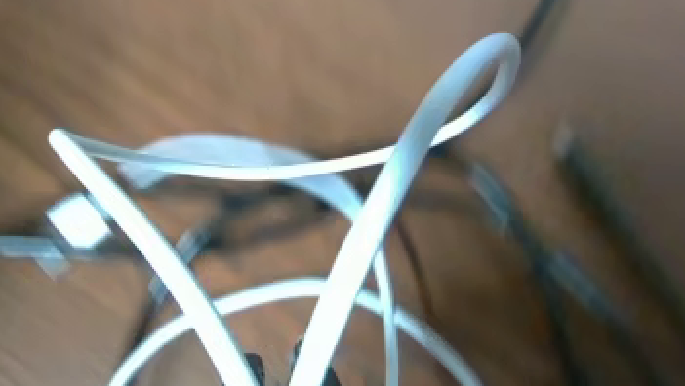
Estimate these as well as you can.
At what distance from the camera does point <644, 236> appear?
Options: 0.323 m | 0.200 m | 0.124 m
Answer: 0.200 m
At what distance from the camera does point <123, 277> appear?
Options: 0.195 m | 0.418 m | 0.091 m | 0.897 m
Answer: 0.195 m
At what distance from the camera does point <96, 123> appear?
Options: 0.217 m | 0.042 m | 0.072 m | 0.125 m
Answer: 0.217 m
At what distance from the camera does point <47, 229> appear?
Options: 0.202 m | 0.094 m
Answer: 0.202 m
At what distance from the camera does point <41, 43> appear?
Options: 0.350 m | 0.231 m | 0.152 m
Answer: 0.231 m
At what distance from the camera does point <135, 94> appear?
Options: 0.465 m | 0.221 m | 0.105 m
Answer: 0.221 m
